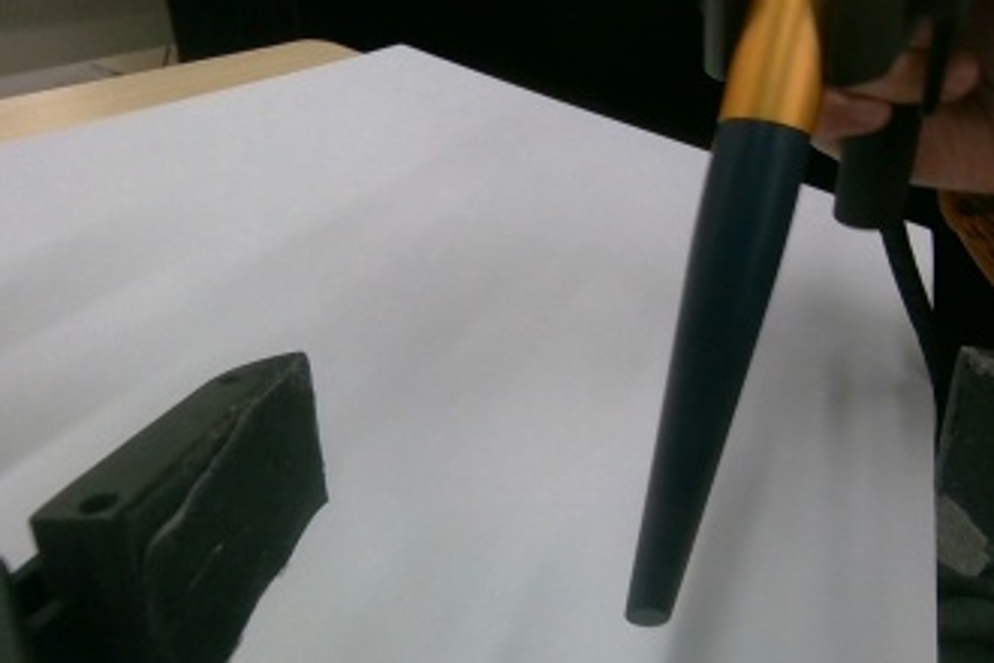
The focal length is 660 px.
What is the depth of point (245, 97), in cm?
45.8
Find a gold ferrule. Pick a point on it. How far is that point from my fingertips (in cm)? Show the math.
Where the fingertips would meet: pixel (619, 374), depth ≈ 11.4 cm
Gold ferrule: pixel (772, 88), depth ≈ 10.8 cm
Forward = object depth - fingertip depth = 10.8 - 11.4 = -0.6 cm
Right of the fingertips ≈ 2.5 cm
Down from the fingertips ≈ -4.8 cm
Distance = sqrt(forward^2 + right^2 + down^2) = sqrt((-0.6)^2 + 2.5^2 + (-4.8)^2) = 5.4 cm
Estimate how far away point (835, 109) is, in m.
0.20
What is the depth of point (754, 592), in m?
0.23
